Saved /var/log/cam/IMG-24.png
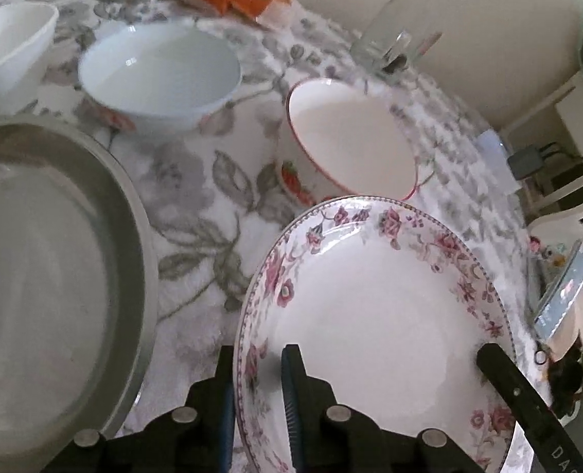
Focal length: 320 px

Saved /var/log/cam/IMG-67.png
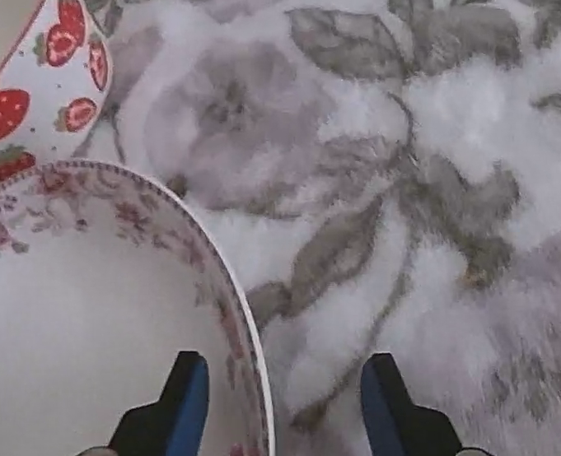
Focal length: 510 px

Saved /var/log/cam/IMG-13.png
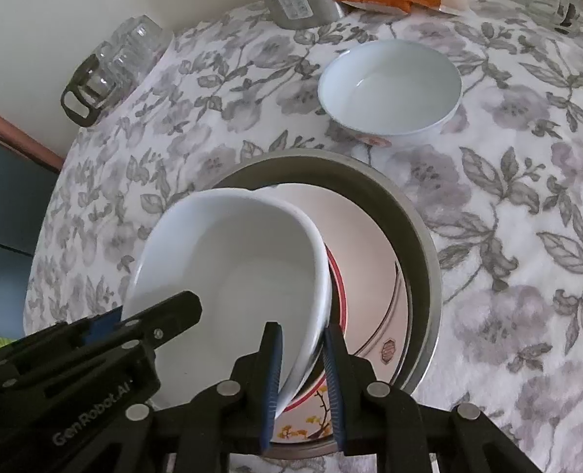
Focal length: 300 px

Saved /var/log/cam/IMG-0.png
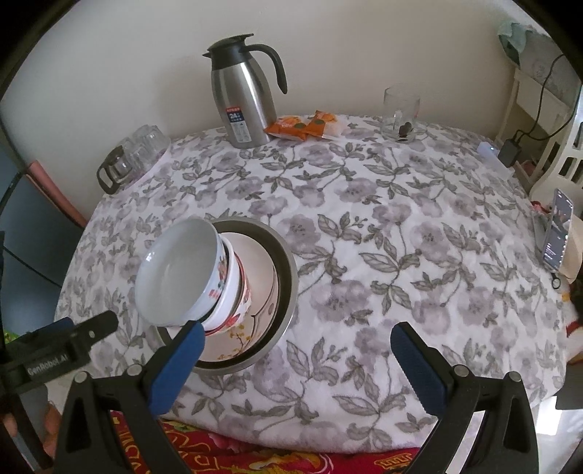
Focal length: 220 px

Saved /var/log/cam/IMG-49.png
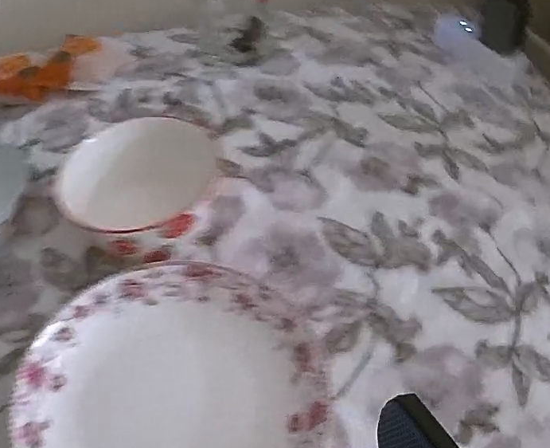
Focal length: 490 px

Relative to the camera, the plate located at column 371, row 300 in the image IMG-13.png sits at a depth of one hundred eighty-two millimetres.
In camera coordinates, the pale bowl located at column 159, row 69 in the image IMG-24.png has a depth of two hundred fourteen millimetres.
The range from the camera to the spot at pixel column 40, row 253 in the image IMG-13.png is four hundred sixty-one millimetres.
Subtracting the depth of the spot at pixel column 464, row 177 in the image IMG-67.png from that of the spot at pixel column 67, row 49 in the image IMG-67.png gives thirty-three millimetres.
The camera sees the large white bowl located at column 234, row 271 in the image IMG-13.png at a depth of one hundred seventy-six millimetres.
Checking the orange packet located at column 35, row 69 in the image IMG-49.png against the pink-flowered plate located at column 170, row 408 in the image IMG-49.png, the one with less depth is the pink-flowered plate.
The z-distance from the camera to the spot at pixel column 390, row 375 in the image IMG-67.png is one hundred one millimetres.
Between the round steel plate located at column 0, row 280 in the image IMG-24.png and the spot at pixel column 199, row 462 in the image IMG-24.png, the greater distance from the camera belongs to the round steel plate located at column 0, row 280 in the image IMG-24.png.
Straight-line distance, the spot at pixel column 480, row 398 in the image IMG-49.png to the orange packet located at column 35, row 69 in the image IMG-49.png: five hundred twenty-one millimetres.
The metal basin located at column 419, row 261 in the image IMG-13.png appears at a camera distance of one hundred seventy-five millimetres.
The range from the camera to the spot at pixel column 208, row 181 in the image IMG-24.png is two hundred twenty-one millimetres.
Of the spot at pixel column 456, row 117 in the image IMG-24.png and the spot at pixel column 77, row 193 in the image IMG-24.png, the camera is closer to the spot at pixel column 77, row 193 in the image IMG-24.png.
